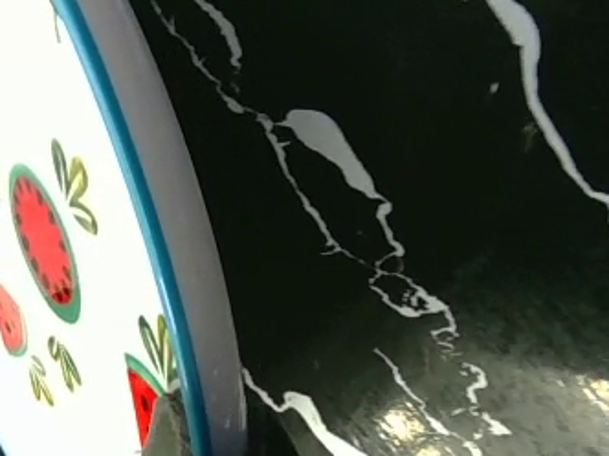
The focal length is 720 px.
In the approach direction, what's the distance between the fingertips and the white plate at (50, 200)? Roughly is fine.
Around 6 cm forward.
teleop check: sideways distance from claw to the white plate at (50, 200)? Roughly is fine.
4 cm left or so.
